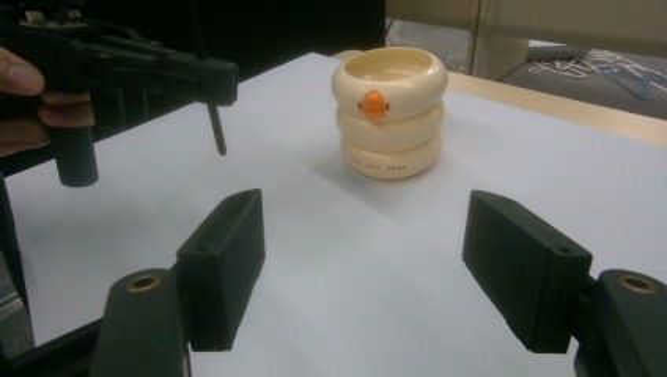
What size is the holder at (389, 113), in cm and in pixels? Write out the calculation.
Actual span ≈ 12.9 cm
Edges: (389, 47), (389, 178)
Apparent span = 178 − 47 = 131 px
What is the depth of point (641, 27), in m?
1.182
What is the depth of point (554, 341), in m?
0.072
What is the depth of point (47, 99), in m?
0.199
